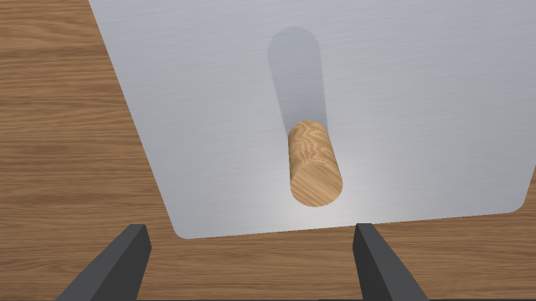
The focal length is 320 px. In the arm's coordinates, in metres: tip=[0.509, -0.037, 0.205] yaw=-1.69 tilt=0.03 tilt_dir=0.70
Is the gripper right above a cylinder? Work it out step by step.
Cylinder: pixel (312, 165)
Going straight down, the gripper lands at: (265, 94)
Error right in the picture ≈ 0.037 m
Error up in the picture ≈ -0.026 m
Picture right, in the arm's axes = (cos(yaw), sin(yaw)) = (cos(-1.69), sin(-1.69)) = (-0.119, -0.993)
Picture up, in the arm's axes = (-sin(yaw), cos(yaw)) = (0.993, -0.119)
Move = error right × picture right + error up × picture up = 0.037 × (-0.119, -0.993) + (-0.026) × (0.993, -0.119) = (-0.030, -0.034) m
Goal = tip + move = (0.509, -0.037) + (-0.030, -0.034) = (0.479, -0.071) m
Length of the move = √((-0.030)² + (-0.034)²) = 0.045 m
Lined up (within 0.02 m)? 0.045 ≥ 0.02, so no
